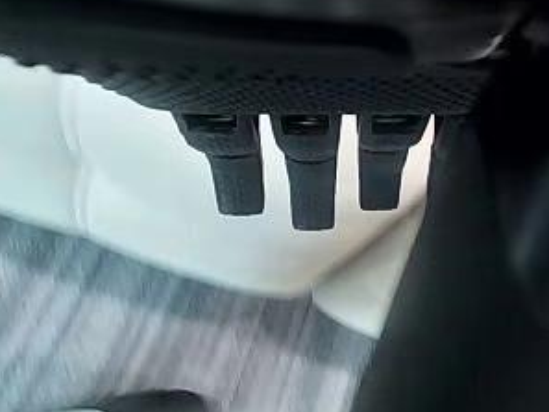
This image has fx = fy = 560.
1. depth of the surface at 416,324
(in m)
Maybe 0.084 m.
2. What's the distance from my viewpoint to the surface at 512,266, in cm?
Depth: 6.7 cm.
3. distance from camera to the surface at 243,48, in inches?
Estimated at 2.5 in.
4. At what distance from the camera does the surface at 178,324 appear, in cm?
That's 64.7 cm.
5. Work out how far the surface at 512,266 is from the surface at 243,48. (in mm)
They're about 42 mm apart.
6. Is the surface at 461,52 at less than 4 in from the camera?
yes
